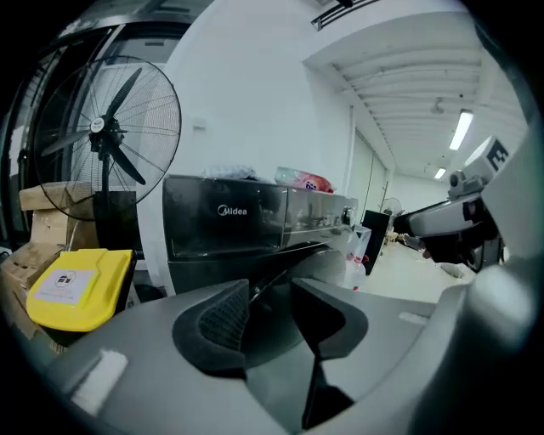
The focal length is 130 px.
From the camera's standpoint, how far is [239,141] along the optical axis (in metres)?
0.858

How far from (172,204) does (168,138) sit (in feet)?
1.952

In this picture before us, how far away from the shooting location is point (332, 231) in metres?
0.348

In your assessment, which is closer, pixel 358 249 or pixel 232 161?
pixel 232 161

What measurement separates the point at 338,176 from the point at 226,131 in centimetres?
157.5

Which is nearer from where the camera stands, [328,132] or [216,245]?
[216,245]

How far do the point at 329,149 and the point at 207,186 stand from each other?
1.719 metres

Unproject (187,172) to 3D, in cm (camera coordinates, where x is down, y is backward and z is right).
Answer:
(-29.1, -72.8, -55.7)

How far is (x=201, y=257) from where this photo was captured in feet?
0.619

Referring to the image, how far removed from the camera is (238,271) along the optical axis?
0.224 m

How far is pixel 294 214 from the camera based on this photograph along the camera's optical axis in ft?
0.837

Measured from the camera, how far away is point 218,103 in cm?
68.6

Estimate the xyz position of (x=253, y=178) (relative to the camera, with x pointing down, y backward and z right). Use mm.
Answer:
(-141, -456, -68)

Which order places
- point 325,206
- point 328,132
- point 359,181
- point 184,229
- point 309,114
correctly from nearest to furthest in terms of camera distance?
point 184,229 < point 325,206 < point 309,114 < point 328,132 < point 359,181

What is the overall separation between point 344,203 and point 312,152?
116.5 centimetres

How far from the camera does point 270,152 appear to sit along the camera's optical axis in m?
1.023

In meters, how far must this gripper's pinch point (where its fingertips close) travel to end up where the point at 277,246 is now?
0.143

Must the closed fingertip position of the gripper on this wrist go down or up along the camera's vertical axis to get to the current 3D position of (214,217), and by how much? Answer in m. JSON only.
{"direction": "up", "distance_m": 0.052}

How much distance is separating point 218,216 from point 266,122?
1.077 metres

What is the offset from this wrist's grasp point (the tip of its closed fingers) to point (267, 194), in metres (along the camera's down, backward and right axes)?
(-0.091, -0.106, -0.017)

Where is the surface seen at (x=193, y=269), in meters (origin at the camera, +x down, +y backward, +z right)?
(0.088, -0.186, -0.132)

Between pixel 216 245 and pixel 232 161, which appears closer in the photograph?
pixel 216 245

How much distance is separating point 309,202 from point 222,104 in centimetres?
98.7

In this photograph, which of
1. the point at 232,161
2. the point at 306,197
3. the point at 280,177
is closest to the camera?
the point at 306,197

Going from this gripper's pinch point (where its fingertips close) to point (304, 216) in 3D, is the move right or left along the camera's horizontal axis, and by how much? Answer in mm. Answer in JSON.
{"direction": "right", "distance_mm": 62}

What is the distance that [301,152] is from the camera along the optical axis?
1.203 metres

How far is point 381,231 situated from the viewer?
1610 millimetres
